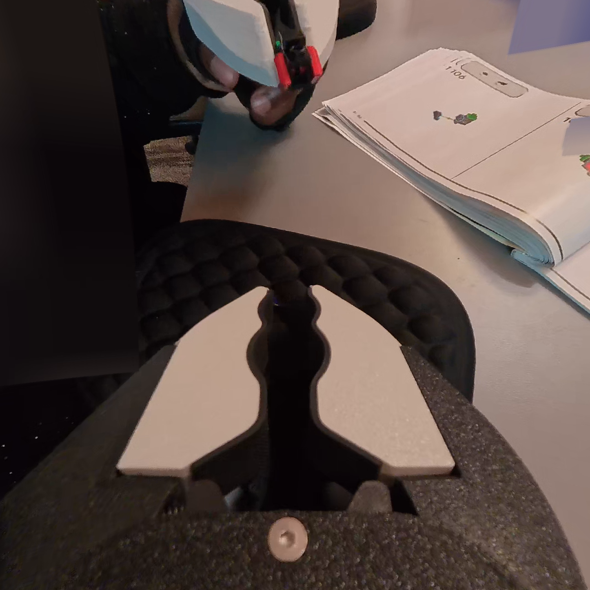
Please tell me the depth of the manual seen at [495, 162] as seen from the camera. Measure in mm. 206
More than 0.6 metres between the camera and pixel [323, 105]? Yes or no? no
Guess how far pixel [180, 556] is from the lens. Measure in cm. 5
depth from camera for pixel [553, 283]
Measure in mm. 171
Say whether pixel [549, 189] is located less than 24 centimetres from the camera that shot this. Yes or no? yes
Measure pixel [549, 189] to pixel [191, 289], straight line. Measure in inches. 8
